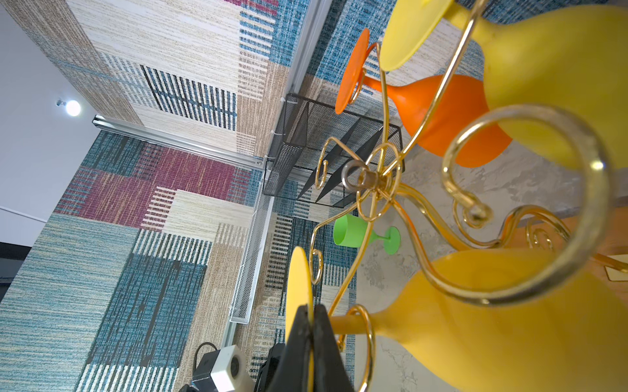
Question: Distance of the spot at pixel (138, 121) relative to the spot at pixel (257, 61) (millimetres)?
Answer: 501 mm.

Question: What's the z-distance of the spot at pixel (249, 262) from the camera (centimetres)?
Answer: 71.0 cm.

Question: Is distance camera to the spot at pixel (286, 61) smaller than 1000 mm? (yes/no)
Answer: Yes.

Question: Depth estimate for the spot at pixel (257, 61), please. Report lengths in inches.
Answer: 18.8 in.

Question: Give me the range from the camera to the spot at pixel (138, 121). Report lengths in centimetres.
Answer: 71.1 cm.

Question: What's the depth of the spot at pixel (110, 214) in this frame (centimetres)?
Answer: 66.3 cm.

